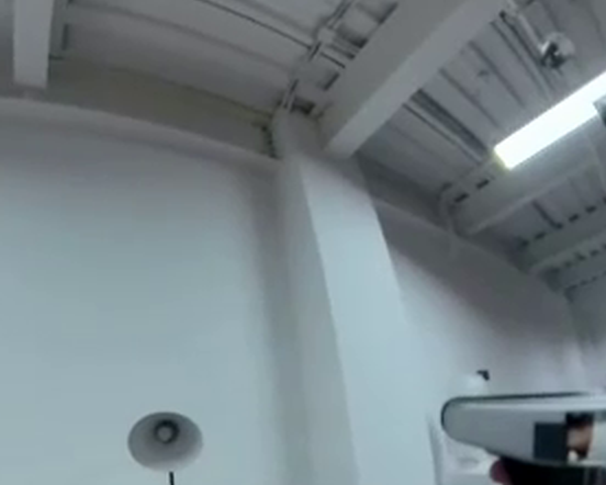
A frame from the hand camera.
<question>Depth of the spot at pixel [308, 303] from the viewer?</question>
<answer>That's 137.4 centimeters.</answer>
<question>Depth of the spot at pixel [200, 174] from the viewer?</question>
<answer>That's 151.1 centimeters.</answer>
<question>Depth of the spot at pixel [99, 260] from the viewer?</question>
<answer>That's 99.7 centimeters.</answer>
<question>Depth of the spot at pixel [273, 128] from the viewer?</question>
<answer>That's 195.8 centimeters.</answer>
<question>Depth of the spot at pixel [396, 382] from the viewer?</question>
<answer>That's 128.3 centimeters.</answer>
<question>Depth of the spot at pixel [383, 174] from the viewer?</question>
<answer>That's 268.6 centimeters.</answer>
